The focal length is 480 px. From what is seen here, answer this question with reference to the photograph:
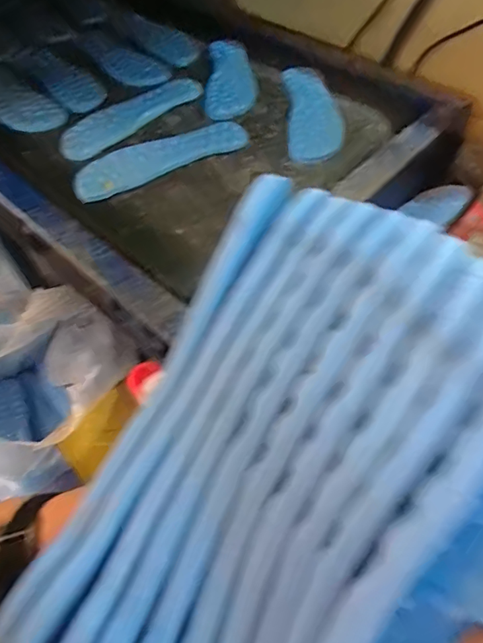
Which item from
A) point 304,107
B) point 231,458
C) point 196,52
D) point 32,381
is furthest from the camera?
point 32,381

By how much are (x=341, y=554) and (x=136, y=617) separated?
0.290 feet

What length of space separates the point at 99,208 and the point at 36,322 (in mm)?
379

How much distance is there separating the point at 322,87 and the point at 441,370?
684 millimetres

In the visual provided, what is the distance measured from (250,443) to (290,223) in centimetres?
10.2

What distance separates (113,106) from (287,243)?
24.48 inches

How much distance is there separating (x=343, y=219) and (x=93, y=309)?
2.639 feet

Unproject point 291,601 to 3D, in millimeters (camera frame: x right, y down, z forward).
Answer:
(19, 105, 186)

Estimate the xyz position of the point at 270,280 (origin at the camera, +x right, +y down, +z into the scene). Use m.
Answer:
(0.013, -0.019, 0.215)

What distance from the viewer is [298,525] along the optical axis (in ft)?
0.606

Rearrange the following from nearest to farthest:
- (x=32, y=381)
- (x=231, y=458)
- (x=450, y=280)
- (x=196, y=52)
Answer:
(x=450, y=280) → (x=231, y=458) → (x=196, y=52) → (x=32, y=381)

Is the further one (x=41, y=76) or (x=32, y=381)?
(x=32, y=381)

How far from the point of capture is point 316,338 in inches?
7.59

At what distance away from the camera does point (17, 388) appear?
0.977 metres

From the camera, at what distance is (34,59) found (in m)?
0.874

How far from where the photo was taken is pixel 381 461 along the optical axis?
16.8 centimetres

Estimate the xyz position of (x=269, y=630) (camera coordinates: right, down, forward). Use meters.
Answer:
(0.011, 0.117, 0.189)

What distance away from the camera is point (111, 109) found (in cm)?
71.7

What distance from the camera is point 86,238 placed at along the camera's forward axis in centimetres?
57.1

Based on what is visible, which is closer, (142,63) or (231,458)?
(231,458)

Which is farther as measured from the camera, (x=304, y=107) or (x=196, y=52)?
(x=196, y=52)

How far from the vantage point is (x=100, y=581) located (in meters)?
0.202

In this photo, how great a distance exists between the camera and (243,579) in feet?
0.640
